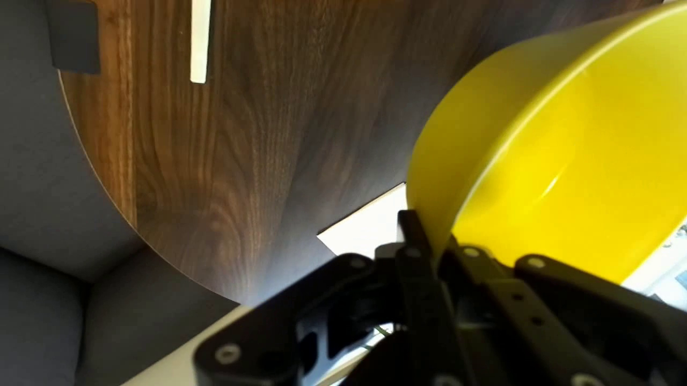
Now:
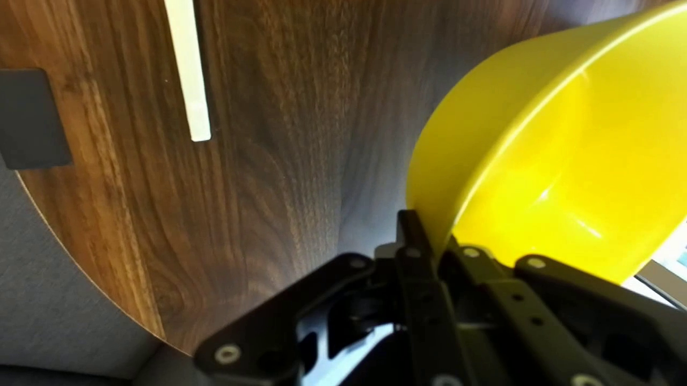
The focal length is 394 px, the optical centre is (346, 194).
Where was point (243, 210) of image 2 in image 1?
[219, 144]
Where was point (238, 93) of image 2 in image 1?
[233, 54]
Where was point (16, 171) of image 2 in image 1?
[58, 70]
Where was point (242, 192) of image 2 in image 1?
[221, 130]
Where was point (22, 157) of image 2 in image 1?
[65, 61]
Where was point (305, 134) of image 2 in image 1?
[278, 98]
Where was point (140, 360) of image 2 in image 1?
[106, 268]
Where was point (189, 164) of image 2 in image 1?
[184, 97]
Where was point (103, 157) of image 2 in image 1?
[122, 76]
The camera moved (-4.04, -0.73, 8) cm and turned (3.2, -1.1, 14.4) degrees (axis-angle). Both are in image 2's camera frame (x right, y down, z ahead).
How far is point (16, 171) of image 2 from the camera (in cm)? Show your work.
Same point in image 1: (58, 70)
Lens distortion: small
Corrected for the turn = (58, 70) rotated by (-3.2, 1.1, -14.4) degrees = (54, 167)
Disparity in x = 54 - 16 = 38 px
Pixels from centre = 54 - 346 = -292 px
Depth = (focal length * move right - pixels from centre * move ahead) / disparity = (394 * (-4.04) - (-292) * 8) / 38 = (-1591.76 - (-2336)) / 38 = 744.24 / 38 = 19.6 cm
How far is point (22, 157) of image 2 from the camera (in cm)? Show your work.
Same point in image 1: (65, 61)
Lens distortion: small
Corrected for the turn = (65, 61) rotated by (-3.2, 1.1, -14.4) degrees = (59, 157)
Disparity in x = 59 - 22 = 37 px
Pixels from centre = 59 - 346 = -287 px
Depth = (focal length * move right - pixels from centre * move ahead) / disparity = (394 * (-4.04) - (-287) * 8) / 37 = (-1591.76 - (-2296)) / 37 = 704.24 / 37 = 19.0 cm
